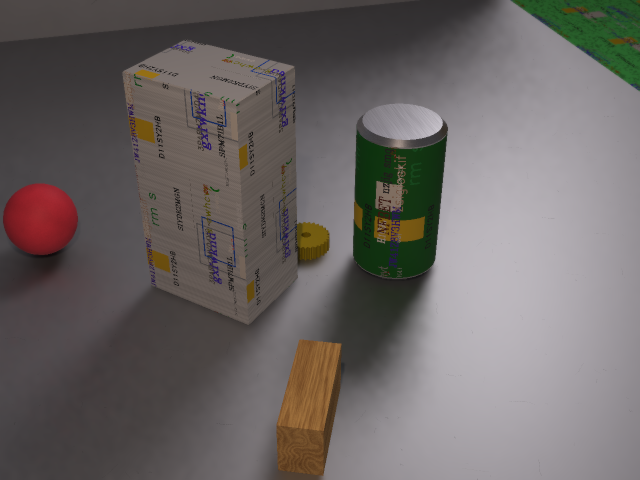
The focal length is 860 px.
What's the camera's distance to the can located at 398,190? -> ~61.9 centimeters
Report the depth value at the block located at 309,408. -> ~50.4 centimeters
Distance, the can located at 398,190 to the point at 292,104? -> ~10.0 centimeters
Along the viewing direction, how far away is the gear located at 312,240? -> ~69.3 centimeters
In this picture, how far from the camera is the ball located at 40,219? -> ~66.0 centimeters
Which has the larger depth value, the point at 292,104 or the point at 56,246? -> the point at 56,246
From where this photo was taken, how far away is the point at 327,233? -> ~70.2 centimeters
